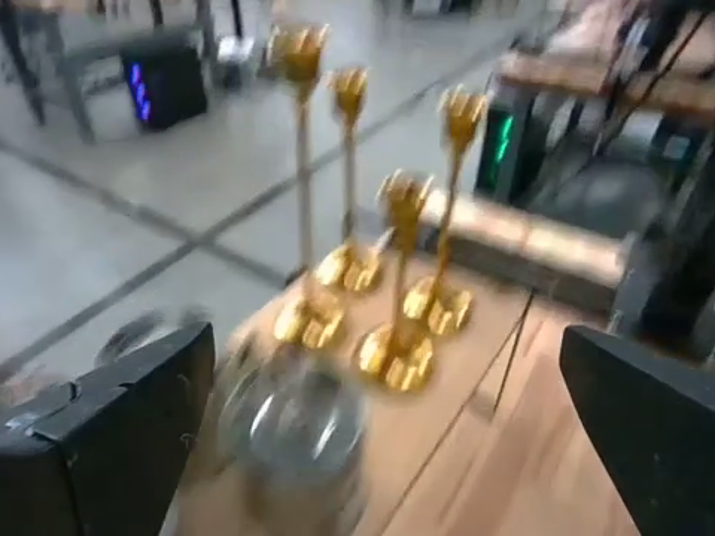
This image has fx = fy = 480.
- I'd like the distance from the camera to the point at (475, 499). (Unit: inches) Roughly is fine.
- About 19 inches.
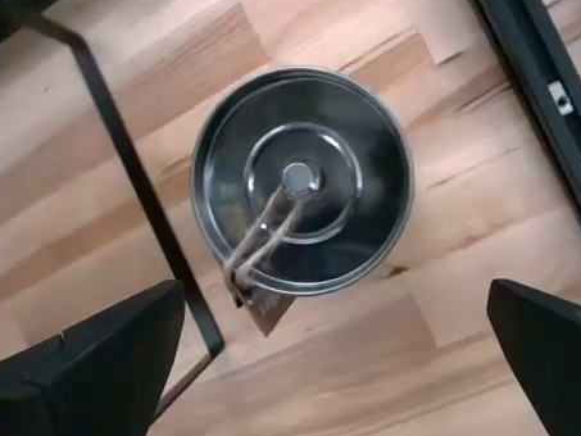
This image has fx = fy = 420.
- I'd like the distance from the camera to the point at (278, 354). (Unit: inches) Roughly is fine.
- About 10 inches.
